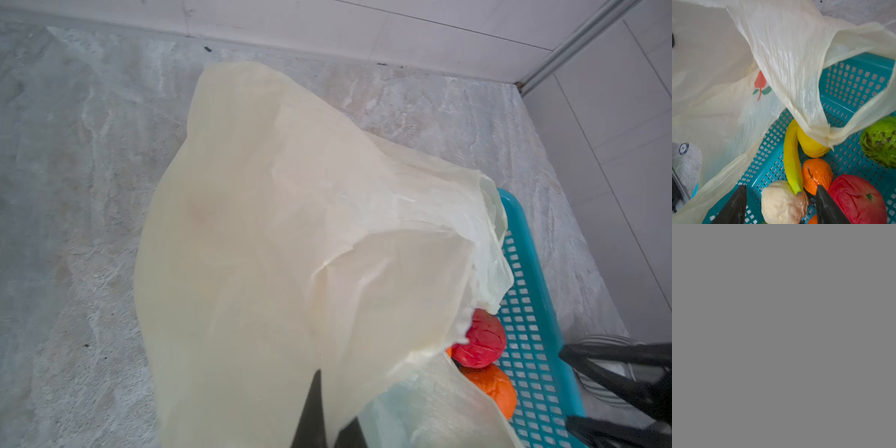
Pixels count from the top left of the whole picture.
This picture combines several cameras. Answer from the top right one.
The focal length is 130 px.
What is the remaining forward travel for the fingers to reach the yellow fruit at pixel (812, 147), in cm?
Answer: 11.1 cm
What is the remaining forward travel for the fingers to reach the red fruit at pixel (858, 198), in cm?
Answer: 3.8 cm
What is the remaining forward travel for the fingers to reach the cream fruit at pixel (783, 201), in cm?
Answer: 5.7 cm
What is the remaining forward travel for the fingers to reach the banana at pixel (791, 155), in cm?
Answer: 11.3 cm
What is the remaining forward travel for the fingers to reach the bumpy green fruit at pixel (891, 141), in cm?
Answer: 7.4 cm
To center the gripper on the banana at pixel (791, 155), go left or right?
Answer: right
